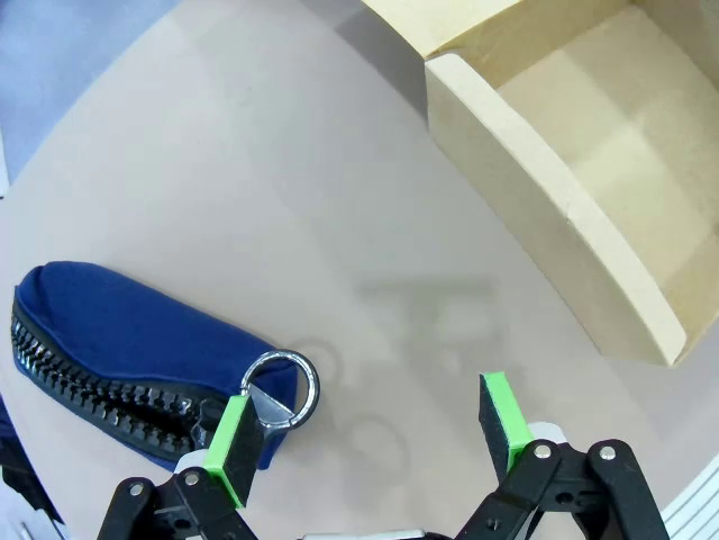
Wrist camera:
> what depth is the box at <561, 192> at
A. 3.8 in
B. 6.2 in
B. 6.2 in
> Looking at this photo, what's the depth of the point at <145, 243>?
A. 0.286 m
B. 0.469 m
A. 0.286 m
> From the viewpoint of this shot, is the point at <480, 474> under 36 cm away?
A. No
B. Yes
B. Yes
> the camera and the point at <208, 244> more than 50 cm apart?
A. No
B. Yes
A. No
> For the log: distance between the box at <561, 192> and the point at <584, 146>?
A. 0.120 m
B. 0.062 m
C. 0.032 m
A. 0.120 m
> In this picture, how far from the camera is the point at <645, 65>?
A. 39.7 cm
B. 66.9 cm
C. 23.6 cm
C. 23.6 cm
